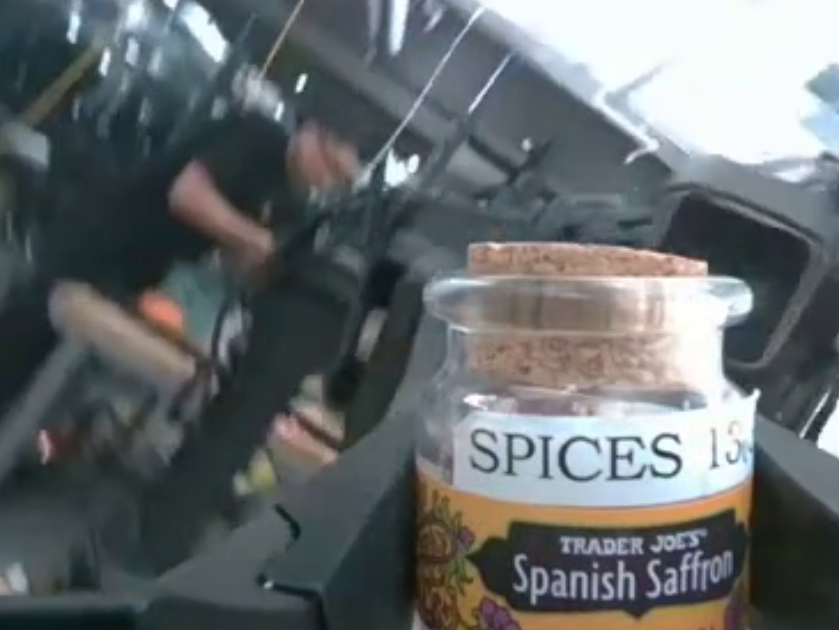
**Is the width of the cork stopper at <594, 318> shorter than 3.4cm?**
Yes

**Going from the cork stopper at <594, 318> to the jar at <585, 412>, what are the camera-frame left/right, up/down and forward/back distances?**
0.1cm to the left; 0.9cm down; 0.0cm back

